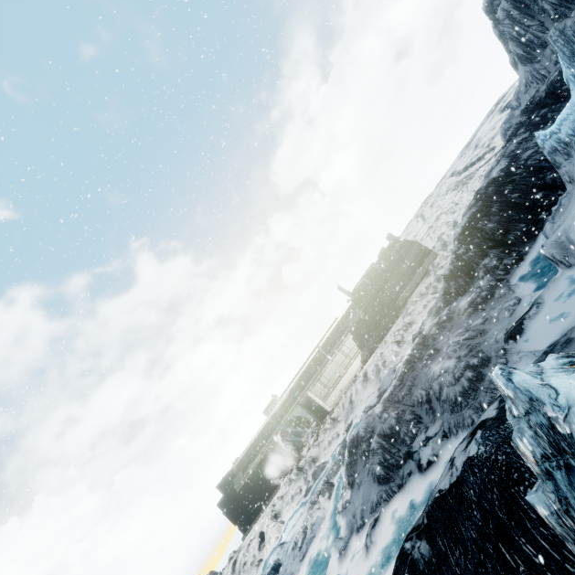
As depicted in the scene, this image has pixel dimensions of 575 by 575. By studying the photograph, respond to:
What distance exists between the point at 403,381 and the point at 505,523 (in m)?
8.19

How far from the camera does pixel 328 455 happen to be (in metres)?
22.2

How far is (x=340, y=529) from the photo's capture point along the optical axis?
41.2ft

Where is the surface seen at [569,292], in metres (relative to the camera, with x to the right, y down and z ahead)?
(8.59, 0.14, 8.82)

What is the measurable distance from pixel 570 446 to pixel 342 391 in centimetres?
2761

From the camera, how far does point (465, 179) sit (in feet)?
129

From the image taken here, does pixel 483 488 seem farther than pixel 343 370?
No

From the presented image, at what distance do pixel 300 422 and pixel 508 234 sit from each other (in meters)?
29.1

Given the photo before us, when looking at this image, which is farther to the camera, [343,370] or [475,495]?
[343,370]

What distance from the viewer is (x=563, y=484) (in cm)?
200

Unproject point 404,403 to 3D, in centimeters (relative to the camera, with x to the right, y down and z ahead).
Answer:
(492, 485, 1215)

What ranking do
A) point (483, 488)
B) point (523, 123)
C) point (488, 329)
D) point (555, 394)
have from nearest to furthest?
1. point (555, 394)
2. point (483, 488)
3. point (488, 329)
4. point (523, 123)

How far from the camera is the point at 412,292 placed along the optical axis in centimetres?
2808

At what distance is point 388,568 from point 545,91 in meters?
26.2

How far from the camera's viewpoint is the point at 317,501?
16787 mm

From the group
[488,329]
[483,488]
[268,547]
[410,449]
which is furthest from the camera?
[268,547]

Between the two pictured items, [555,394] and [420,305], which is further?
[420,305]

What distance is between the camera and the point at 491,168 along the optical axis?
20142 millimetres

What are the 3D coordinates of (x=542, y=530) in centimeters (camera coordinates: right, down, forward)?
(384, 365, 435)

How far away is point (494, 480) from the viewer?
529 centimetres

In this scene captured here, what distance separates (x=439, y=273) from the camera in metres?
24.5

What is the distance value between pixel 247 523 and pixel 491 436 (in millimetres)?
30106

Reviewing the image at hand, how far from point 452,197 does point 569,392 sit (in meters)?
45.2
